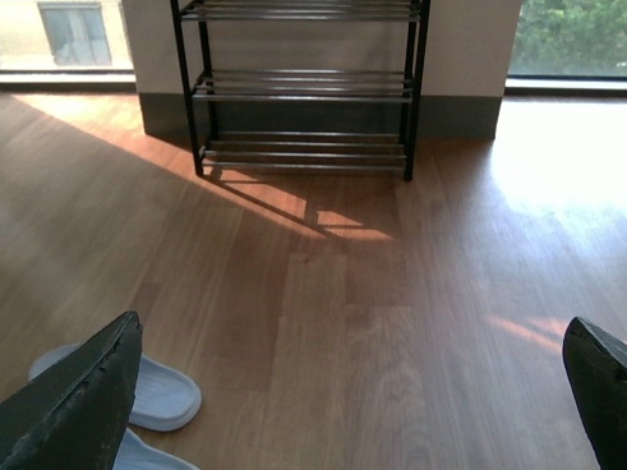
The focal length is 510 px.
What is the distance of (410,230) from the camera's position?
100.2 cm

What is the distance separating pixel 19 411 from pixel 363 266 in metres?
0.85

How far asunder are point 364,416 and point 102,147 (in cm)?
99.3

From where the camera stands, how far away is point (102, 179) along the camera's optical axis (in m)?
1.16

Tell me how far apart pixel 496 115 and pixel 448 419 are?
888 millimetres

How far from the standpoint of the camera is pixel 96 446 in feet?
0.27

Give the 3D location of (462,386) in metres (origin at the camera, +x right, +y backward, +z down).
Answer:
(0.206, -0.709, 0.208)

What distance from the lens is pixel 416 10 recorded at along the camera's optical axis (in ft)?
3.47

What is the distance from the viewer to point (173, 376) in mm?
697

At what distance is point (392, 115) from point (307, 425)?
888 millimetres

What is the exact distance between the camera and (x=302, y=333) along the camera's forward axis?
2.571 ft

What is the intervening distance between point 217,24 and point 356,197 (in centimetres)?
52.0

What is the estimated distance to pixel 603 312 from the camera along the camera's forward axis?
2.680 ft

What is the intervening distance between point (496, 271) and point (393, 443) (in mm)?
394

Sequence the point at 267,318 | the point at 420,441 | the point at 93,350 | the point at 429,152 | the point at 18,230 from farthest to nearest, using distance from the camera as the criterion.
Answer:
the point at 429,152 → the point at 18,230 → the point at 267,318 → the point at 420,441 → the point at 93,350

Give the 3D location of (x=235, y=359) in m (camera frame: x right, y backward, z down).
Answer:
(-0.113, -0.745, 0.180)

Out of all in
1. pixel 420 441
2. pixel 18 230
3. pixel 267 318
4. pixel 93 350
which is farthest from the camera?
pixel 18 230

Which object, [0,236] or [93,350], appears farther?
[0,236]

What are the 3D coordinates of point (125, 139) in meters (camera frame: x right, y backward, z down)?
(-0.498, -1.335, -0.253)

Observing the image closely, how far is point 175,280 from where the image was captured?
0.88m

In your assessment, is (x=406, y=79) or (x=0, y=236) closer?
(x=0, y=236)

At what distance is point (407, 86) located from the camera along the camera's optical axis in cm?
122.3

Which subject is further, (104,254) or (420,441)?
(104,254)
